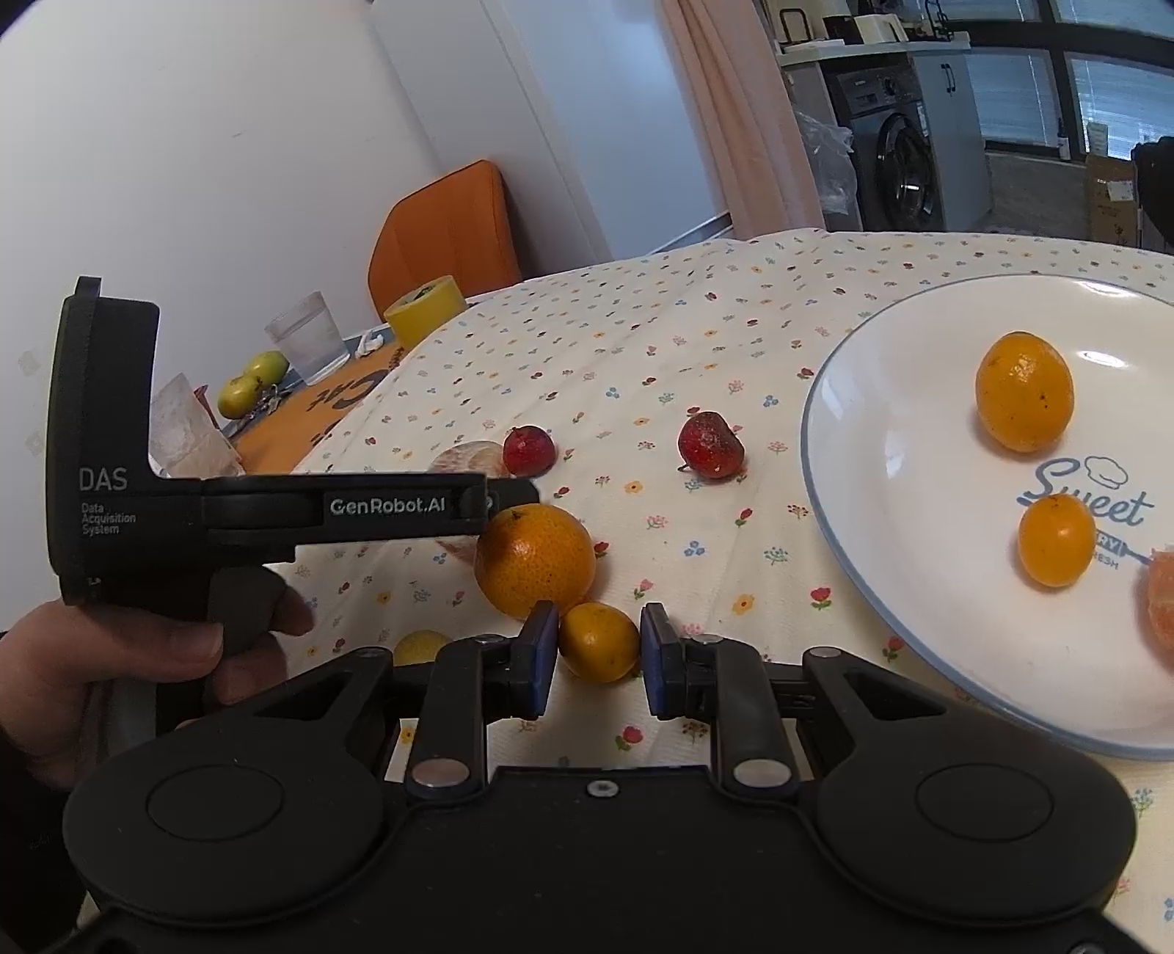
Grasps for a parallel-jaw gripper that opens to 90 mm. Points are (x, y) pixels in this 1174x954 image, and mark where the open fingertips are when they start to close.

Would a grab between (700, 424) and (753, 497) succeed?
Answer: Yes

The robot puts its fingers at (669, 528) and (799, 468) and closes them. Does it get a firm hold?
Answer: No

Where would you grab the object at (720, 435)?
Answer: [[659, 478], [768, 445]]

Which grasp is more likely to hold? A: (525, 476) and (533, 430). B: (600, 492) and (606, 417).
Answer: A

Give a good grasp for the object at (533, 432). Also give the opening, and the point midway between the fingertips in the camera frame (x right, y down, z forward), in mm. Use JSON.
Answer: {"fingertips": [[525, 488], [536, 419]], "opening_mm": 57, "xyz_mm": [-35, -17, 266]}

